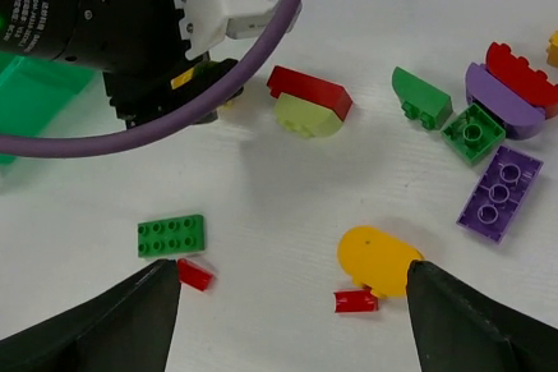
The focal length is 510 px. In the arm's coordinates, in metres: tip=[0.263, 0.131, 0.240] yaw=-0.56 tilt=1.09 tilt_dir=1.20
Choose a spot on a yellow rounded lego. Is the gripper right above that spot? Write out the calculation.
Yellow rounded lego: pixel (373, 256)
Spot straight below the gripper: (408, 289)
Gap right in the image ≈ -0.020 m
Gap up in the image ≈ 0.022 m
Image right, in the arm's axes = (cos(yaw), sin(yaw)) = (cos(-0.56), sin(-0.56)) = (0.847, -0.531)
Image up, in the arm's axes = (-sin(yaw), cos(yaw)) = (0.531, 0.847)
Move = gap right * image right + gap up * image up = -0.020 * (0.847, -0.531) + 0.022 * (0.531, 0.847) = (-0.005, 0.029) m
Target = tip + move = (0.263, 0.131) + (-0.005, 0.029) = (0.258, 0.160) m
Length of the move = sqrt((-0.005)^2 + 0.029^2) = 0.029 m
Lined up (within 0.02 m)? 0.029 >= 0.02, so no
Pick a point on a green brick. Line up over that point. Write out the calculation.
Green brick: pixel (180, 234)
Spot straight below the gripper: (408, 289)
Gap right in the image ≈ -0.193 m
Gap up in the image ≈ 0.049 m
Image right, in the arm's axes = (cos(yaw), sin(yaw)) = (cos(-0.56), sin(-0.56)) = (0.847, -0.531)
Image up, in the arm's axes = (-sin(yaw), cos(yaw)) = (0.531, 0.847)
Move = gap right * image right + gap up * image up = -0.193 * (0.847, -0.531) + 0.049 * (0.531, 0.847) = (-0.137, 0.144) m
Target = tip + move = (0.263, 0.131) + (-0.137, 0.144) = (0.126, 0.275) m
Length of the move = sqrt((-0.137)^2 + 0.144^2) = 0.199 m
Lined up already (within 0.02 m)? 0.199 >= 0.02, so no
